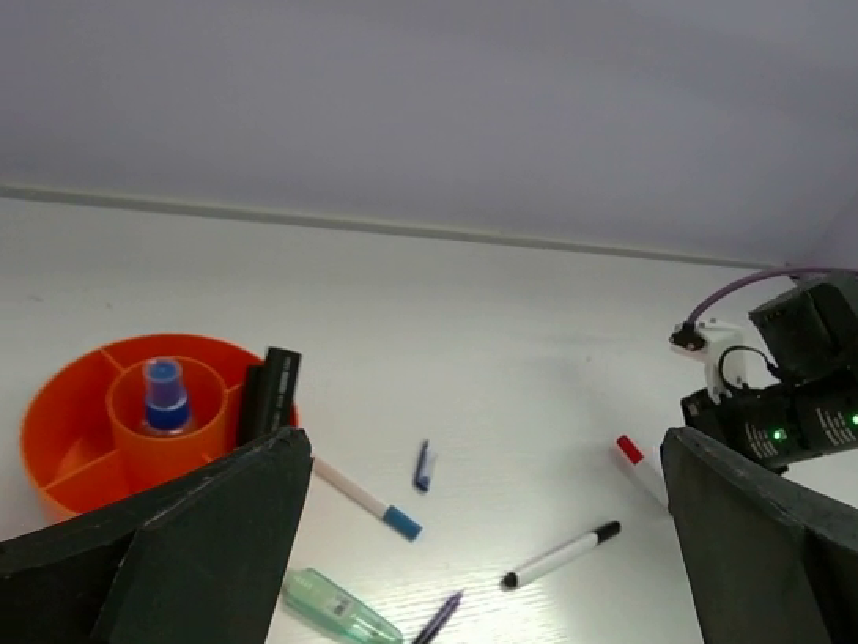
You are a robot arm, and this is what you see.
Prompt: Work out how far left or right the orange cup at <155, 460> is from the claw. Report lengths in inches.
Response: 7.5 in left

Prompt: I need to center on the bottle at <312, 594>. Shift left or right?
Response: Left

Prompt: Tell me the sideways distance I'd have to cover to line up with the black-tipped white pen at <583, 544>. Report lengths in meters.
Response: 0.068 m right

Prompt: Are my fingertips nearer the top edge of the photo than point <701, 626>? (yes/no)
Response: Yes

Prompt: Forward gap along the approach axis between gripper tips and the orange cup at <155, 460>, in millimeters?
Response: 96 mm

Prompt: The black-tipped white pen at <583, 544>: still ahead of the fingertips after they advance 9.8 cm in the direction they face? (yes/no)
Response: Yes

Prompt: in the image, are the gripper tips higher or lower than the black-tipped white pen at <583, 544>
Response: Higher

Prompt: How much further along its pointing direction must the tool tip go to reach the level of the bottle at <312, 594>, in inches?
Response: 2.4 in

